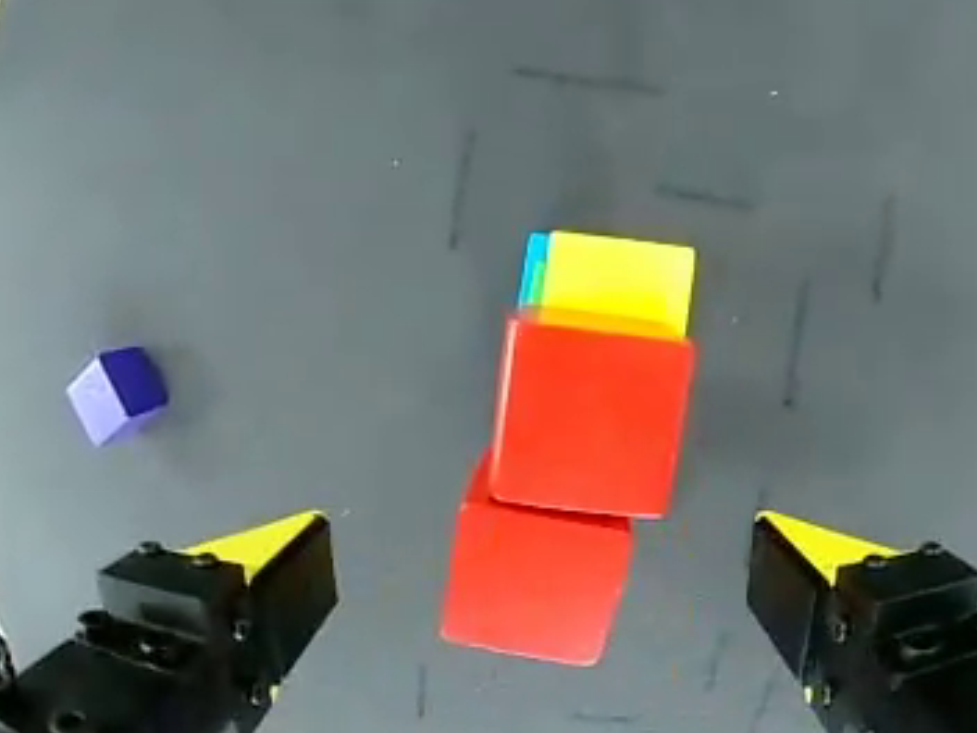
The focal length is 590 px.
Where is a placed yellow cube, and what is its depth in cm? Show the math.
Location: (595, 273)
Edge pixels: (544, 263), (691, 292)
Apparent size = √((691 - 544)² + (292 - 263)²) = 150 px
True size ≈ 3.0 cm
Depth = focal length · true size / apparent size = 590 · 3.0 / 150 = 11.8 cm
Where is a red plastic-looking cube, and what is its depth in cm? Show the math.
Location: (589, 406)
Edge pixels: (498, 403), (680, 428)
Apparent size = √((680 - 498)² + (428 - 403)²) = 184 px
True size ≈ 3.0 cm
Depth = focal length · true size / apparent size = 590 · 3.0 / 184 = 9.6 cm
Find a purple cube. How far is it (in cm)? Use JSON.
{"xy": [115, 392], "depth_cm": 18.2}
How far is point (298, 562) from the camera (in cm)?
8.9
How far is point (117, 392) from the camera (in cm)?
18.3
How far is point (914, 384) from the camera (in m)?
0.203
